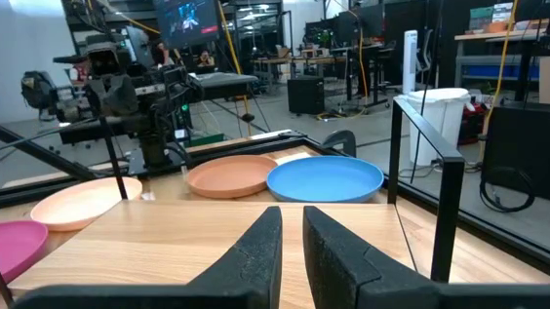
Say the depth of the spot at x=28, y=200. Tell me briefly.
The distance from the camera to the spot at x=28, y=200 is 0.61 m.
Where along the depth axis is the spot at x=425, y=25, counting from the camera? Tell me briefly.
The spot at x=425, y=25 sits 4.19 m from the camera.
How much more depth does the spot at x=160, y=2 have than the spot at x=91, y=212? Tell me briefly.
The extra depth of the spot at x=160, y=2 over the spot at x=91, y=212 is 0.85 m.
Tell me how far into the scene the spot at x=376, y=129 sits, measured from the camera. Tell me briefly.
The depth of the spot at x=376, y=129 is 3.44 m.
